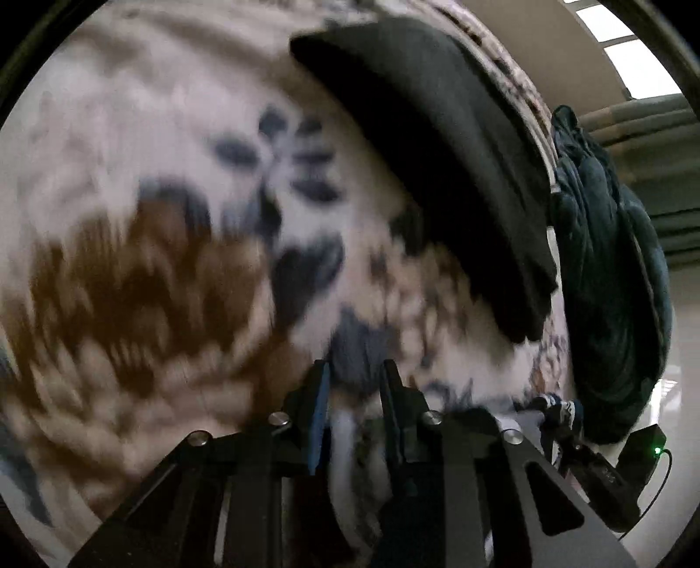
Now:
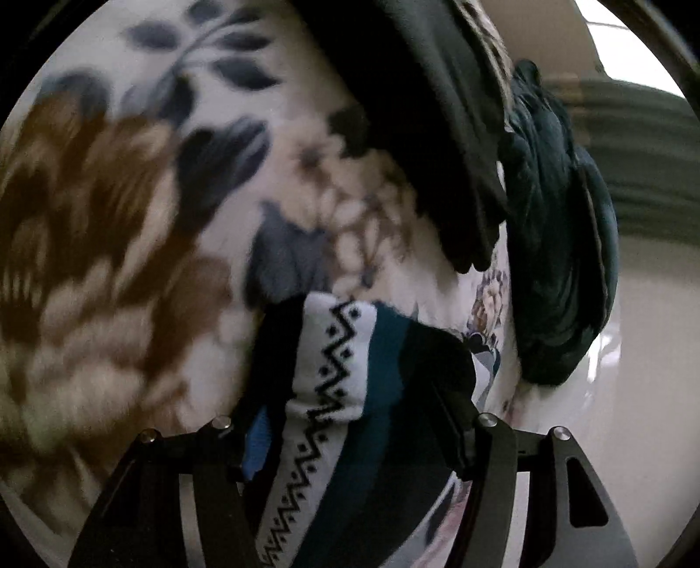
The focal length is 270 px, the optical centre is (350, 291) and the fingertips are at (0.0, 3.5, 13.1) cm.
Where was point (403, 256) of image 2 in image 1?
[459, 339]
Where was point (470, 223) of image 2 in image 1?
[520, 302]
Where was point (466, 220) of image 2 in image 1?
[517, 300]
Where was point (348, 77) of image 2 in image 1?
[404, 177]
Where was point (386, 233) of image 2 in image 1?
[444, 321]
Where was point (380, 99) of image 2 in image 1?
[432, 199]
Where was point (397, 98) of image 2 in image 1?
[447, 197]
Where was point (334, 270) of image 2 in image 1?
[397, 356]
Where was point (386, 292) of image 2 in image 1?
[442, 372]
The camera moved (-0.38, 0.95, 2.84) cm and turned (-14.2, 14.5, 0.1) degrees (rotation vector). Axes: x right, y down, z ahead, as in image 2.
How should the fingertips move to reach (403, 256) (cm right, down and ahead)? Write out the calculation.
In image 1: (459, 339)
Lens distortion: too large to triangulate
Depth ≈ 17.4 cm
Right of the camera = (x - centre x) * depth / focal length = (403 - 350) * 17.4 / 270 = 3.4 cm
Down from the camera = (y - centre y) * depth / focal length = (256 - 291) * 17.4 / 270 = -2.3 cm
From the fingertips = (right, down, depth) - fingertips = (3.4, -2.3, 17.4) - (0.0, 3.5, 13.1) = (3.4, -5.8, 4.3) cm
Between the fingers? no
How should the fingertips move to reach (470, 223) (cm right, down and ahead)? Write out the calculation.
In image 1: (520, 302)
Lens distortion: too large to triangulate
Depth ≈ 17.9 cm
Right of the camera ≈ 8.7 cm
Down from the camera ≈ -4.9 cm
From the fingertips = (right, down, depth) - fingertips = (8.7, -4.9, 17.9) - (0.0, 3.5, 13.1) = (8.7, -8.4, 4.8) cm
Between the fingers? no
